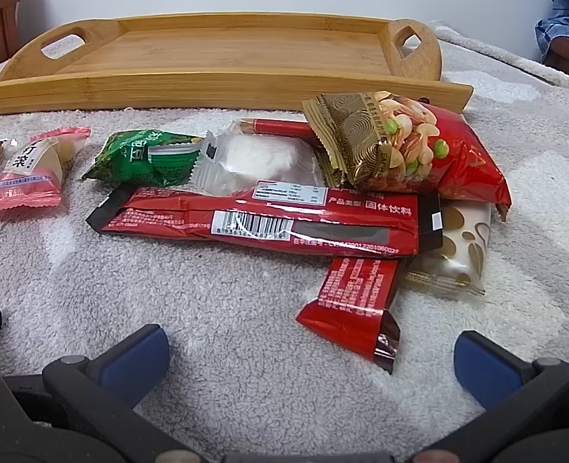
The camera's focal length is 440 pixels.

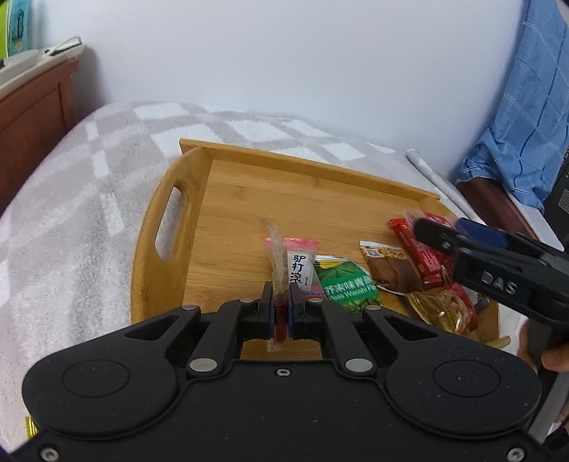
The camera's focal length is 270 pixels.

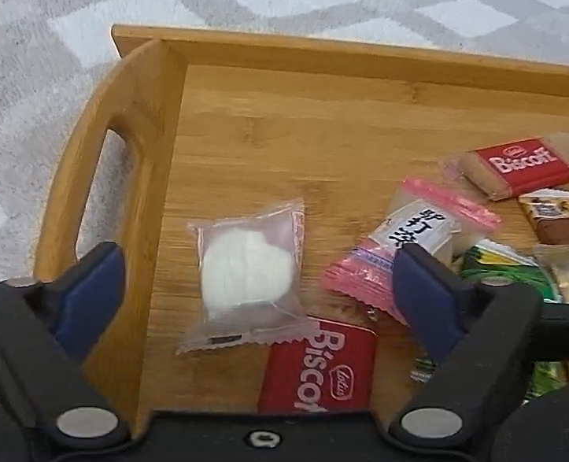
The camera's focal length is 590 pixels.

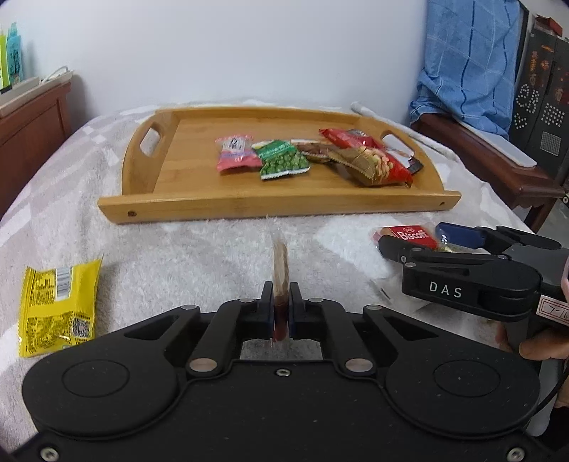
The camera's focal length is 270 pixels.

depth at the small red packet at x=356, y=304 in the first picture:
14.8 cm
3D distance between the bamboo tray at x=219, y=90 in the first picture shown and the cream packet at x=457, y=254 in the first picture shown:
18.3 cm
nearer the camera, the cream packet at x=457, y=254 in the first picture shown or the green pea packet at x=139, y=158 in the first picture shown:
the cream packet
